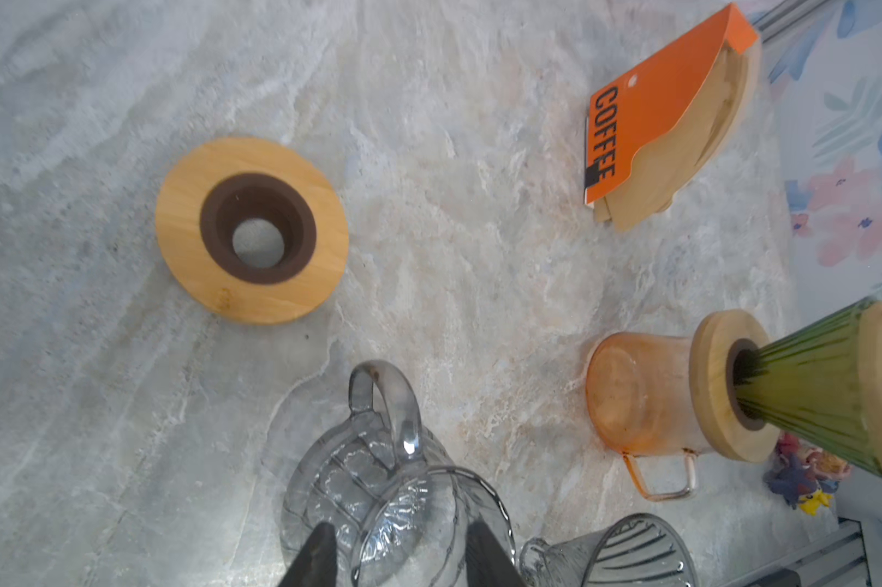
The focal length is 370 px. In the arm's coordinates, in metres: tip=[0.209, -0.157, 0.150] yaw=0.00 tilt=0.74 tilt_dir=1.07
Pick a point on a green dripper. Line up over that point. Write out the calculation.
Green dripper: pixel (808, 391)
Going straight down, the gripper lands at: (311, 461)
Error right in the picture: about 0.252 m
Error up in the picture: about 0.035 m
Picture right, in the arm's axes = (cos(yaw), sin(yaw)) = (cos(0.00), sin(0.00)) = (1.000, 0.000)
Picture up, in the arm's axes = (-sin(yaw), cos(yaw)) = (0.000, 1.000)
Move = error right * picture right + error up * picture up = 0.252 * (1.000, 0.000) + 0.035 * (0.000, 1.000) = (0.252, 0.035) m
New position = tip + move = (0.209, -0.157) + (0.252, 0.035) = (0.461, -0.122) m
Distance to move = sqrt(0.252^2 + 0.035^2) = 0.254 m
Lined up before the move (within 0.02 m)? 0.254 >= 0.02, so no
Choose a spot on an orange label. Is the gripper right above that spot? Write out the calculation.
Orange label: pixel (671, 113)
Going straight down, the gripper lands at: (311, 461)
Error right in the picture: about 0.267 m
Error up in the picture: about 0.245 m
Picture right, in the arm's axes = (cos(yaw), sin(yaw)) = (cos(0.00), sin(0.00)) = (1.000, 0.000)
Picture up, in the arm's axes = (-sin(yaw), cos(yaw)) = (0.000, 1.000)
Move = error right * picture right + error up * picture up = 0.267 * (1.000, 0.000) + 0.245 * (0.000, 1.000) = (0.267, 0.245) m
New position = tip + move = (0.209, -0.157) + (0.267, 0.245) = (0.476, 0.088) m
Distance to move = sqrt(0.267^2 + 0.245^2) = 0.362 m
Lined up (within 0.02 m)? 0.362 >= 0.02, so no
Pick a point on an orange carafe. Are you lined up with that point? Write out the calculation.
Orange carafe: pixel (633, 399)
Going straight down, the gripper lands at: (311, 461)
Error right in the picture: about 0.240 m
Error up in the picture: about 0.030 m
Picture right, in the arm's axes = (cos(yaw), sin(yaw)) = (cos(0.00), sin(0.00)) = (1.000, 0.000)
Picture up, in the arm's axes = (-sin(yaw), cos(yaw)) = (0.000, 1.000)
Move = error right * picture right + error up * picture up = 0.240 * (1.000, 0.000) + 0.030 * (0.000, 1.000) = (0.240, 0.030) m
New position = tip + move = (0.209, -0.157) + (0.240, 0.030) = (0.449, -0.127) m
Distance to move = sqrt(0.240^2 + 0.030^2) = 0.242 m
Lined up (within 0.02 m)? 0.242 >= 0.02, so no
